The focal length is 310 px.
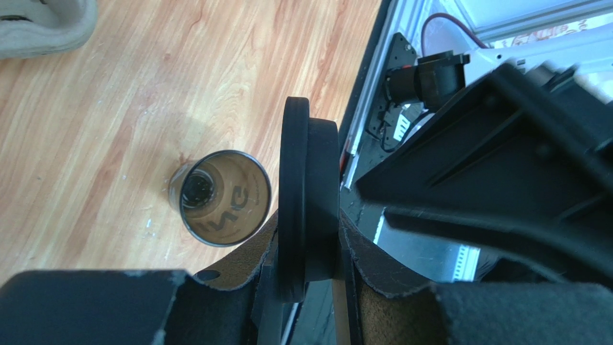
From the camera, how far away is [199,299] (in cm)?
3.5

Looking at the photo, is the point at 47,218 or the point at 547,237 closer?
the point at 547,237

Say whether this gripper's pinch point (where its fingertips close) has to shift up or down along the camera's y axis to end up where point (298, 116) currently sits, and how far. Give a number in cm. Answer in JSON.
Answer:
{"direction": "up", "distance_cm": 4.0}

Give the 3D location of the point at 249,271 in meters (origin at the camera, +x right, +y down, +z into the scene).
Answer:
(-0.014, 0.022, 0.072)

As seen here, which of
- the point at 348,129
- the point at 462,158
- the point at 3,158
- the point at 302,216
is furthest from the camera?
the point at 348,129

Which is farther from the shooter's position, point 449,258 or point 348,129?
point 449,258

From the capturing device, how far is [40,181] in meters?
0.270

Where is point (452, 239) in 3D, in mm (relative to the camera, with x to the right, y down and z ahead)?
(82, 37, 179)

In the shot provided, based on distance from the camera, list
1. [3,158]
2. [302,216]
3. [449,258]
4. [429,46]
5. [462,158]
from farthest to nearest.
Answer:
[449,258] → [429,46] → [3,158] → [462,158] → [302,216]

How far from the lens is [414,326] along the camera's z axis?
3.4 centimetres

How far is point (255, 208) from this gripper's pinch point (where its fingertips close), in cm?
17.7

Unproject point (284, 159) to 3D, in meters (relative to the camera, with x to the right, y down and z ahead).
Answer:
(-0.009, -0.005, 0.102)

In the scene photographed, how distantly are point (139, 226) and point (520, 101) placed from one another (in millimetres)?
341

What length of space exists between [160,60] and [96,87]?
0.067 meters

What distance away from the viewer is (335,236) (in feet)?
0.359

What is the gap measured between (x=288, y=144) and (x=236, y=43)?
12.69 inches

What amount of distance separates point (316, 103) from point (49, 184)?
1.072ft

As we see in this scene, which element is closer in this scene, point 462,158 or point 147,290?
point 147,290

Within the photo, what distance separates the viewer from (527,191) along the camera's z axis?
120mm

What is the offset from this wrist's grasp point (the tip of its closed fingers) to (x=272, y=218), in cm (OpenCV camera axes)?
(-1.4, -0.2, -2.9)

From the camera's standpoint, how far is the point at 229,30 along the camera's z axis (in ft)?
1.215

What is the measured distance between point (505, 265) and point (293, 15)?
91.2 cm

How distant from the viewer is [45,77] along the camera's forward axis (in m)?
0.267

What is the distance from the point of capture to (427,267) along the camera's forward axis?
0.689m

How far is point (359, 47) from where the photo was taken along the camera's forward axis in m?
0.514

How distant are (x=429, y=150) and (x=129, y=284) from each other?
0.138m

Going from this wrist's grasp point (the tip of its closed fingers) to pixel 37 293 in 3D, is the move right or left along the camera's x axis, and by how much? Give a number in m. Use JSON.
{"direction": "left", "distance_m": 0.027}
